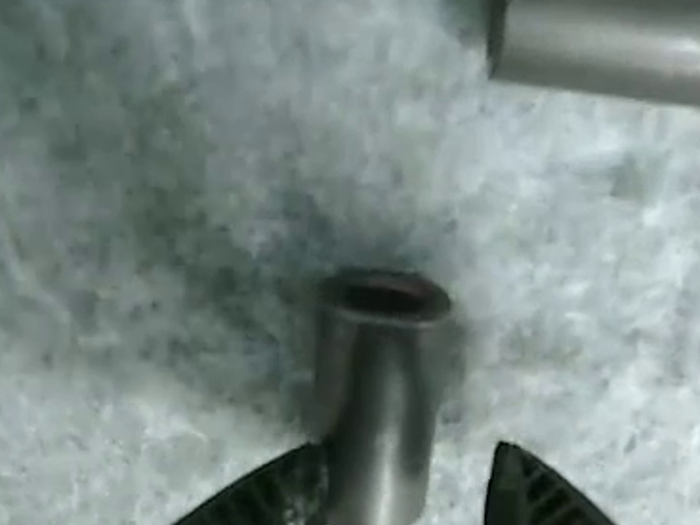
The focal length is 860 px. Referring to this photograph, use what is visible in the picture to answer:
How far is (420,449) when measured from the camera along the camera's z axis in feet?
0.37

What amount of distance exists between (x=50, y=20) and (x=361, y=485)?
0.07 meters

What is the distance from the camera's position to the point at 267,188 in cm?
11.9

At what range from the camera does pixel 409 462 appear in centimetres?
11.3

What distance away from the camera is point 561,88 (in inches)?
4.00

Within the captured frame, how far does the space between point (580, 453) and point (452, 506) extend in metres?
0.02

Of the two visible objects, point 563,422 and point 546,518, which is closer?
point 546,518

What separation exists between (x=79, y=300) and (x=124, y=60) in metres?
0.04

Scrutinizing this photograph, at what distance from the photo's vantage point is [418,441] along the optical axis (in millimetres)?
113

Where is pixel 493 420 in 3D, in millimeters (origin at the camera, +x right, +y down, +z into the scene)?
(22, 24, 128)

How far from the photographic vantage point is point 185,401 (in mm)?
130

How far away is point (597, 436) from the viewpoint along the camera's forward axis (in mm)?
128

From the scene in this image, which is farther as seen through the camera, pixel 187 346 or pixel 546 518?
pixel 187 346

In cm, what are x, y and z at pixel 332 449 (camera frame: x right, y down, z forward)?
(-0.2, 2.5, 11.3)

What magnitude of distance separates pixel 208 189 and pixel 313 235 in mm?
15

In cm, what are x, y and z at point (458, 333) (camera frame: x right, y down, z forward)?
(1.6, 1.0, 12.4)

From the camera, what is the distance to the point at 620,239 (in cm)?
11.7

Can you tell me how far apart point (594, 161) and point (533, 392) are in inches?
1.38

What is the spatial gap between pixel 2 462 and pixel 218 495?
49 mm

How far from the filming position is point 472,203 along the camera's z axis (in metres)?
0.12
